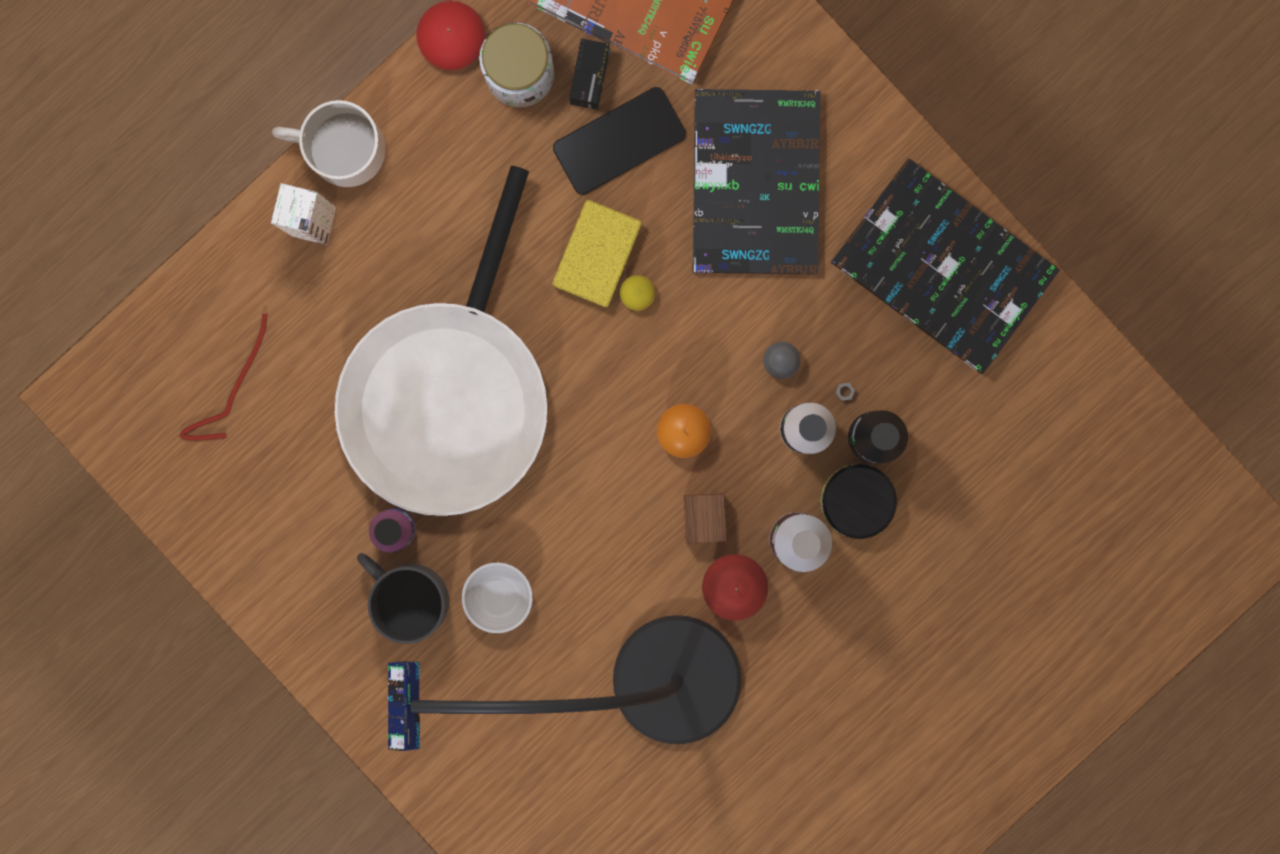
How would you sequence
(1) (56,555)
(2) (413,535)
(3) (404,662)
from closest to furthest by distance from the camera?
(3) (404,662)
(2) (413,535)
(1) (56,555)

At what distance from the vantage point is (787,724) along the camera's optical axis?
339.6cm

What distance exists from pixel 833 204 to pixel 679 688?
58.4cm

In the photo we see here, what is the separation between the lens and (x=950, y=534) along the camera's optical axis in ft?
11.147

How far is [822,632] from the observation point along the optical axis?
3.397 meters

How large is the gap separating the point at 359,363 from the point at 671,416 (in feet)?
1.179

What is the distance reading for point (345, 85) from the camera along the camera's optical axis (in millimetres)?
4045

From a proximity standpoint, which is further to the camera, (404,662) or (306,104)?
(306,104)

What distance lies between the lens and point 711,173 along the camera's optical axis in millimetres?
3380

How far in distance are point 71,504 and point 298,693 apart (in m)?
0.777

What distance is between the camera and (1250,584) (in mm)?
3398

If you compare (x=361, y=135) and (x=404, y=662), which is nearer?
(x=404, y=662)

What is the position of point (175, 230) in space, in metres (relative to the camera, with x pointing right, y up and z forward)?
(-0.632, 0.268, 4.043)

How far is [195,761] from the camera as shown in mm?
4039

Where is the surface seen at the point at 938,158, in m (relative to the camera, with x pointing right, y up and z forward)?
(0.342, 0.307, 3.400)

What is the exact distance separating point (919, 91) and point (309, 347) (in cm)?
106.4

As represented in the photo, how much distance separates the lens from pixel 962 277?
11.070ft
